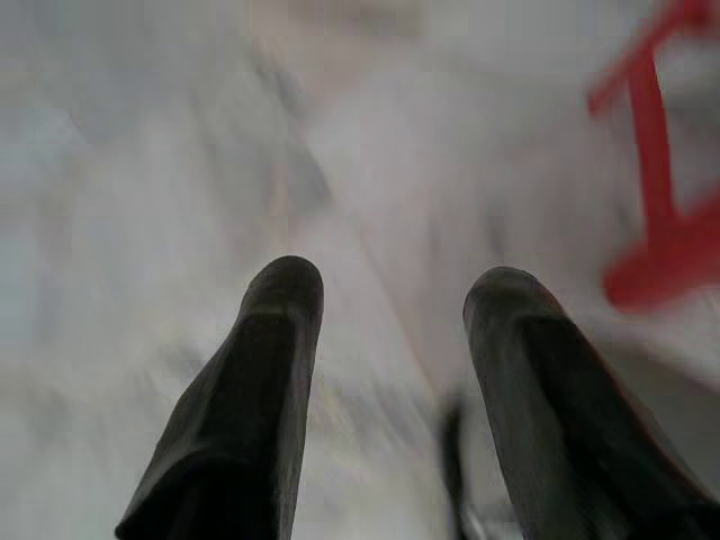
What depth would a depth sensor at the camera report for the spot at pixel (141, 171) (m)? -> 0.77
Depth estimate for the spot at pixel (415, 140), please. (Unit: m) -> 0.72
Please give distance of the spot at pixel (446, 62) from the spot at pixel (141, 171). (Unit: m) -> 0.55
